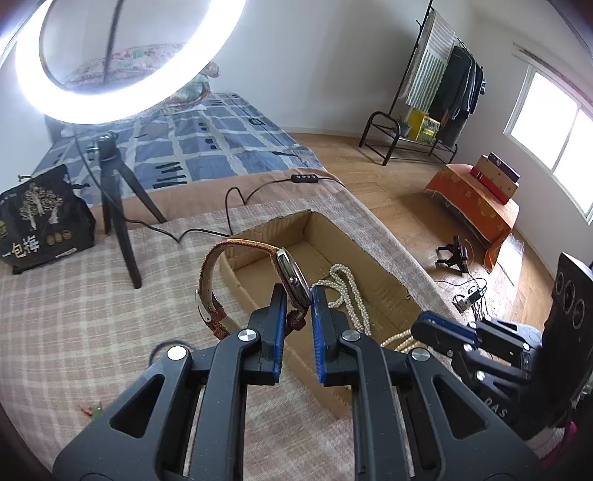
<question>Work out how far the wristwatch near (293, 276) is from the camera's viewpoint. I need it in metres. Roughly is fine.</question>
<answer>0.11 metres.</answer>
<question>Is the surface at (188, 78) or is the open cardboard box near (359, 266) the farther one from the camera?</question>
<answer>The open cardboard box near (359, 266).</answer>
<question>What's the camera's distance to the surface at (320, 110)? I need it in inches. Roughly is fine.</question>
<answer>65 inches.</answer>
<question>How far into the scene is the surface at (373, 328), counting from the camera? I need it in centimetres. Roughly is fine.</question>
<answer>29 centimetres.</answer>
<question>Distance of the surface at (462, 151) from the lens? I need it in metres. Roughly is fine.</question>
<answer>2.20 metres.</answer>
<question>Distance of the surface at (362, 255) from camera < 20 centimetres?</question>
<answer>No.</answer>
